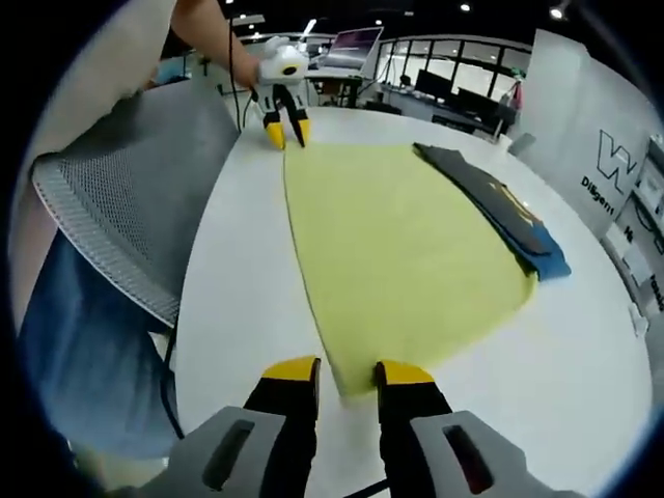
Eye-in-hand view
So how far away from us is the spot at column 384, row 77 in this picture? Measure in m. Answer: 4.072 m
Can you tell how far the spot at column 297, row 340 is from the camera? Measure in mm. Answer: 128 mm
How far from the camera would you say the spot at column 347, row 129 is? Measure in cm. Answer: 43.1 cm
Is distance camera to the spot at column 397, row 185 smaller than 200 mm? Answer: Nope
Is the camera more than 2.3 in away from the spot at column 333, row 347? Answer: Yep
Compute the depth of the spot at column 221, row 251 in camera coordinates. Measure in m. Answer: 0.166 m
